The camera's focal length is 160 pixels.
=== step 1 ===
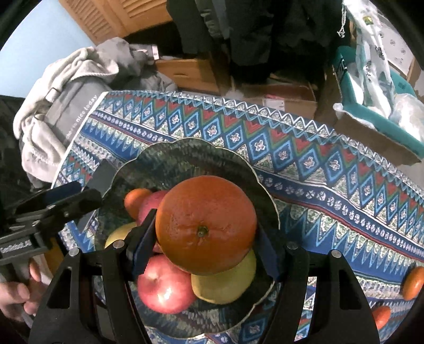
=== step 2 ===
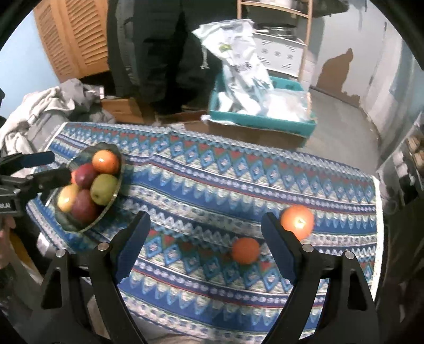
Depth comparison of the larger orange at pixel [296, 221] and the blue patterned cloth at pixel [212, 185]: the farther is the blue patterned cloth.
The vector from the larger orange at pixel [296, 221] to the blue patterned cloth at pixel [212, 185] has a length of 17.8 centimetres.
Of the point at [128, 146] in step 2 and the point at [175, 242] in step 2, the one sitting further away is the point at [128, 146] in step 2.
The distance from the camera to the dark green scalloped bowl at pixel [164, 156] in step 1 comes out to 23.3 centimetres.
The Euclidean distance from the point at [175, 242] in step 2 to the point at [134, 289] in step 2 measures 12.3 centimetres.
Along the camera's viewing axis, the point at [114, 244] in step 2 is 7.2 centimetres out.
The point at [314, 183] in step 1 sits 15.6 centimetres from the camera.
